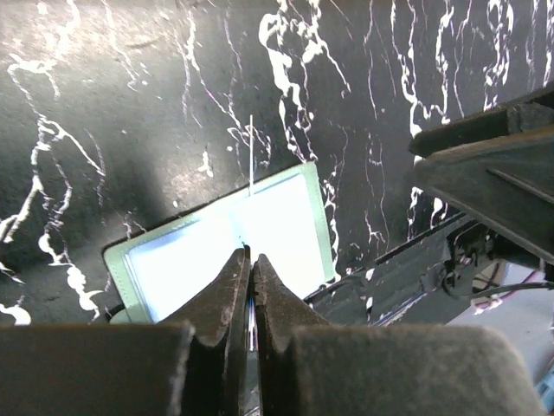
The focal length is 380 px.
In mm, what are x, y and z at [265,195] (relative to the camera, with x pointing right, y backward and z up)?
(-8, -262, 9)

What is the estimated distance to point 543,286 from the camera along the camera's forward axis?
1.525 ft

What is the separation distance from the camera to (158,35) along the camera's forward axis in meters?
0.21

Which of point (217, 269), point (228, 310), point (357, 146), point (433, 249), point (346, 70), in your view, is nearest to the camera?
point (228, 310)

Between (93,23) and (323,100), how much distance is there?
16.2 cm

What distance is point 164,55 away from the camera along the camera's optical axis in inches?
8.24

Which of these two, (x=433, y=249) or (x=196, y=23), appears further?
(x=433, y=249)

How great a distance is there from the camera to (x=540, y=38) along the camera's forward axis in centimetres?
46.1

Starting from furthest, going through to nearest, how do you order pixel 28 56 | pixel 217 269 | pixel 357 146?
pixel 357 146
pixel 217 269
pixel 28 56

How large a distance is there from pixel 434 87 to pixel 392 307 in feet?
0.72

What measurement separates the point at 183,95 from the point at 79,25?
0.06m

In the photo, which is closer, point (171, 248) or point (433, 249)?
point (171, 248)

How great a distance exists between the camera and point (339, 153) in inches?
11.96

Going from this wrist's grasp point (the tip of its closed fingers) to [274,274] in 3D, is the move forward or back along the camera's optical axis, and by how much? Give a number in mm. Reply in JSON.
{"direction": "back", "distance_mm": 34}

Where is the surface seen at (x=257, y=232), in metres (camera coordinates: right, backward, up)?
(-0.014, -0.263, -0.017)

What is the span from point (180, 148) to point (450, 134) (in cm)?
16.6

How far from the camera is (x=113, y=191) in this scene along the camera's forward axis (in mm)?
207

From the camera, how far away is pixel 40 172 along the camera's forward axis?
0.18m

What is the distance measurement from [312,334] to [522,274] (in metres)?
0.63

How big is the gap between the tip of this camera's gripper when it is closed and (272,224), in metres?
0.12

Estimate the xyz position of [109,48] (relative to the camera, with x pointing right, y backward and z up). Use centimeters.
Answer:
(-8.8, -19.2, 8.4)

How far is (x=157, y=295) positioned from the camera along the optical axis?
227mm

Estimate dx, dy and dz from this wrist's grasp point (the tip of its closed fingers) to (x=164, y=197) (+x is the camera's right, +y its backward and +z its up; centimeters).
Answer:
(-5.8, -7.6, 2.6)

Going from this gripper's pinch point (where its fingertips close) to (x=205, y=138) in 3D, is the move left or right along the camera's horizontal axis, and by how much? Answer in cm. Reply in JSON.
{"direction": "left", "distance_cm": 3.4}

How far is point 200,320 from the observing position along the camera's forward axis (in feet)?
0.25

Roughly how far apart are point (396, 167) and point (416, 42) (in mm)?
109

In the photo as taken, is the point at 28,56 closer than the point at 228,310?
No
